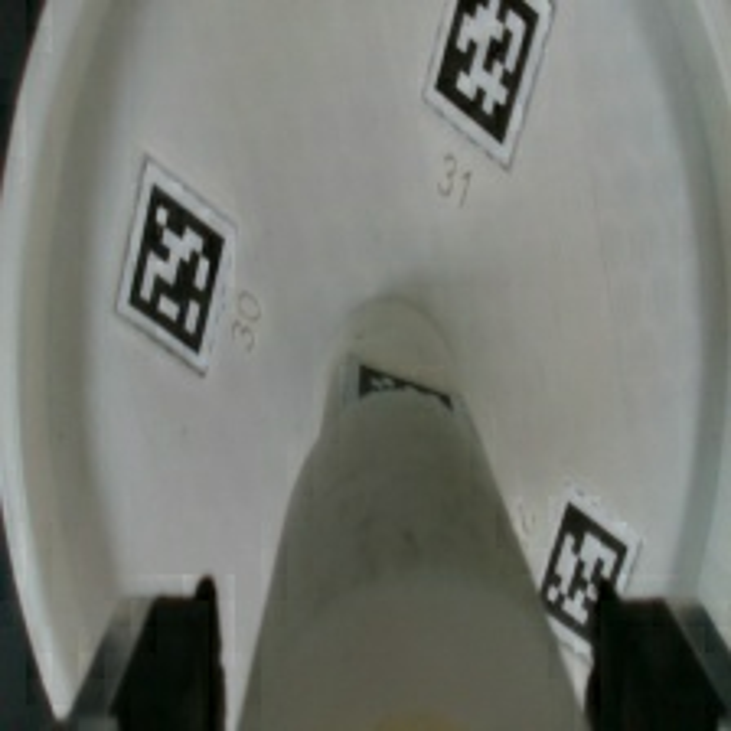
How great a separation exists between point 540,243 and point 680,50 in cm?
4.5

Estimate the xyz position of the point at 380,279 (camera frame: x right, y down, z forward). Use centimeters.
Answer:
(0.3, -1.3, 14.6)

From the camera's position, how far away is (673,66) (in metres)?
0.137

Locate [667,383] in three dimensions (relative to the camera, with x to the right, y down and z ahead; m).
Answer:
(0.086, 0.004, 0.150)

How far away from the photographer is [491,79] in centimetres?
13.8

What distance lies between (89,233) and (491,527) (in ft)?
0.390

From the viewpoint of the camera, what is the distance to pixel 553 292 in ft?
0.480

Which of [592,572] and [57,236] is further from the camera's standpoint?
[592,572]

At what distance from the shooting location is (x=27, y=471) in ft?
0.443

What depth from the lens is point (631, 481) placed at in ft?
0.504

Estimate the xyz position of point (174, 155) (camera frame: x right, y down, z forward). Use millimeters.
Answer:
(-53, -31, 141)

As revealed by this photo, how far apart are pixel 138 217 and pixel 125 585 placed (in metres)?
0.063

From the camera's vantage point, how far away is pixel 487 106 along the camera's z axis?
0.457 feet

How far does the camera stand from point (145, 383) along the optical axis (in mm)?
149

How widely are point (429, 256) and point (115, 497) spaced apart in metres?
0.100

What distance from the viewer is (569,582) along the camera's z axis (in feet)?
0.518

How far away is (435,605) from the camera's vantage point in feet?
0.190

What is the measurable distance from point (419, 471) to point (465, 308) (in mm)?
80

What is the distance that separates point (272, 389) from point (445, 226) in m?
0.056
